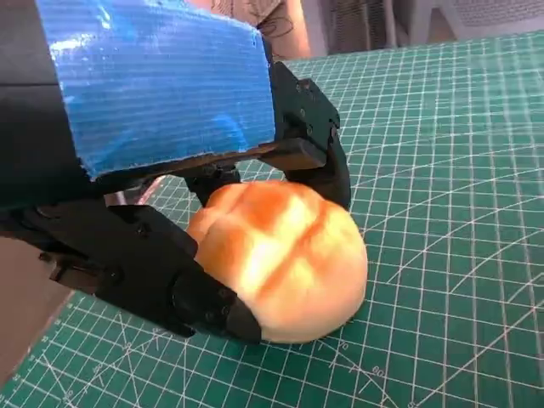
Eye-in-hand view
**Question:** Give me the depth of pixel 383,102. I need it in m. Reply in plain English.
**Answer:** From where the picture was taken, pixel 383,102 is about 0.242 meters away.

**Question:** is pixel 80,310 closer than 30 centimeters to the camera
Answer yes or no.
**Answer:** yes

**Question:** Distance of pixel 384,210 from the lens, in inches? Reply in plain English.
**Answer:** The range from the camera to pixel 384,210 is 6.9 inches.

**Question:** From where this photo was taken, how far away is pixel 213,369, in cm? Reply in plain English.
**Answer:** Pixel 213,369 lies at roughly 14.0 centimeters from the camera.

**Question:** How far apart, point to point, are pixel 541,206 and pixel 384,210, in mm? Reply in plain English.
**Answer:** From pixel 541,206 to pixel 384,210 it is 69 millimeters.

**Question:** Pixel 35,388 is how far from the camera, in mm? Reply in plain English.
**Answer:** The range from the camera to pixel 35,388 is 157 millimeters.

